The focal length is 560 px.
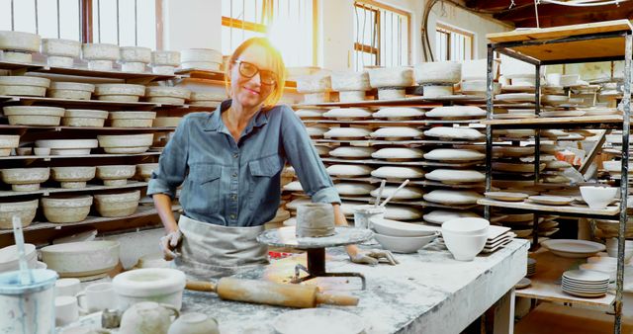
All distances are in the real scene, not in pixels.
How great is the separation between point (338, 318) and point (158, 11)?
4.61 metres

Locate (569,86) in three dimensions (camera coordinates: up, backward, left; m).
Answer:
(0.77, -5.39, -2.43)

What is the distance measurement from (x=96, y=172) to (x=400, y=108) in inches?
95.1

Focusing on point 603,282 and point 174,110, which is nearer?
point 603,282

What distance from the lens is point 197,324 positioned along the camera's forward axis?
1.11 metres

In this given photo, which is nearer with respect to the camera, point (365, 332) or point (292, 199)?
point (365, 332)

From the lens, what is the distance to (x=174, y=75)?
191 inches

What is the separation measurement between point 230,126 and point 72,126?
2449mm

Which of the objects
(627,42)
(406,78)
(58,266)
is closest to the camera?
(627,42)

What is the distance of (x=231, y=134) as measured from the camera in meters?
2.18

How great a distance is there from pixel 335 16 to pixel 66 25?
3499mm

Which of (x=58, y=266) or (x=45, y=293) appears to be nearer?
(x=45, y=293)

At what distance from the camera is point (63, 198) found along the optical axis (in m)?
4.28

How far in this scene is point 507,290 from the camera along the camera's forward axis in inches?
89.5

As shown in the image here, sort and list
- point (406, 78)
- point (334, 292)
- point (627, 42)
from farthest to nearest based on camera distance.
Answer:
point (406, 78)
point (627, 42)
point (334, 292)

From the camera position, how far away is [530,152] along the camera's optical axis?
4184 millimetres

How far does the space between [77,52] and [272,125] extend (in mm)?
2687

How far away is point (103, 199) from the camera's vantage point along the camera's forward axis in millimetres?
4281

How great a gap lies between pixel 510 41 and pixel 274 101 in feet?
5.64

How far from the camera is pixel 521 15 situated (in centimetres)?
1091

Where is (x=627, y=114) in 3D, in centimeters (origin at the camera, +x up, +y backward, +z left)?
(27, -289, -161)

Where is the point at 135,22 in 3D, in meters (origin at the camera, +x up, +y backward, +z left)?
(1.34, -5.17, 1.67)

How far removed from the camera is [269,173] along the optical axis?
2.15 m
